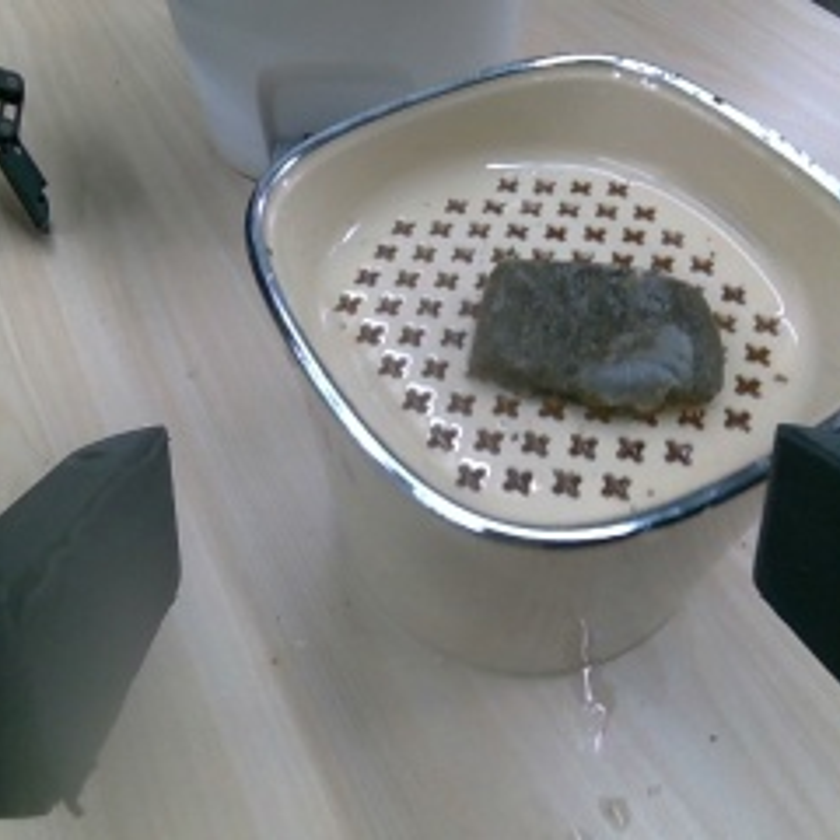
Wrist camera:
Between the cream container at [488, 460] and the cup at [295, 61], the one lying at greater depth is the cup.
A grasp on the soaked tea bag at [596, 334] requires a jaw opening of about 0.060 m.
From the cream container at [488, 460] to the soaked tea bag at [596, 334] it is 0.043 m.
